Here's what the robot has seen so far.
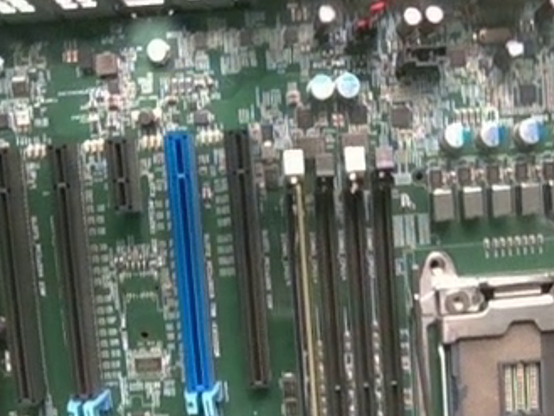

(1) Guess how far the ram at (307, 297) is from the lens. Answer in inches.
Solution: 9in.
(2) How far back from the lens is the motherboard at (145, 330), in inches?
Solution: 9in.
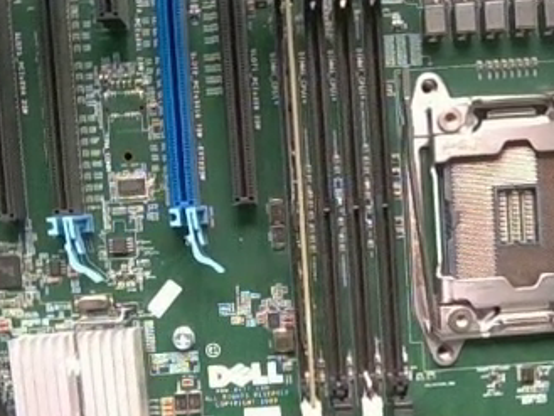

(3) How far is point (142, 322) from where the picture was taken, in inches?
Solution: 9in.
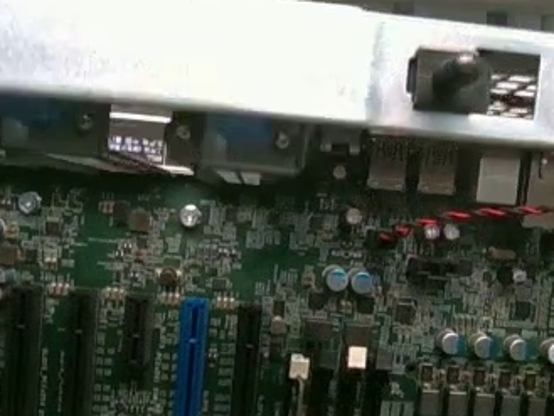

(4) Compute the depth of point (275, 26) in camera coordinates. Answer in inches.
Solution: 4in.
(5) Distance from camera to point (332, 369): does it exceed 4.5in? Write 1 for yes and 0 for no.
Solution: 1
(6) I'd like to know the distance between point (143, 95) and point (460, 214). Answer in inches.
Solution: 7in.
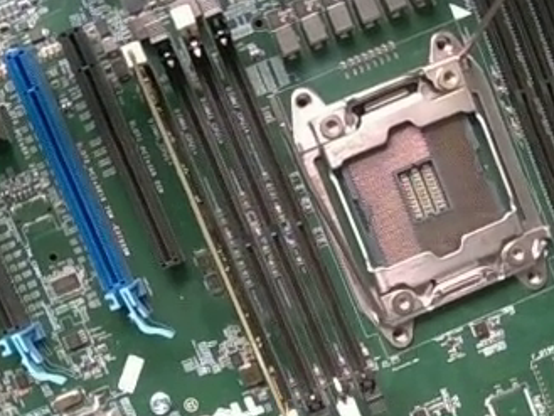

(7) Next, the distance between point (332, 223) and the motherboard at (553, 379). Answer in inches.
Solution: 4in.
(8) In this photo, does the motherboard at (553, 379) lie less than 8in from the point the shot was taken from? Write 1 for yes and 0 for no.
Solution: 0
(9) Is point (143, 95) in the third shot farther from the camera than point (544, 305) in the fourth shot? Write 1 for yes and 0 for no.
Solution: 0
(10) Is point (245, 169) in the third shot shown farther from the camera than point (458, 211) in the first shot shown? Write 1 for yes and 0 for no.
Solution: 0
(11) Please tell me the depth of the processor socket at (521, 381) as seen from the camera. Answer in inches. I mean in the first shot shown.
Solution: 9in.
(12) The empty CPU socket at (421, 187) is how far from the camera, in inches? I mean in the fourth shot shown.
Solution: 10in.
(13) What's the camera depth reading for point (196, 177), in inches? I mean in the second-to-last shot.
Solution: 10in.
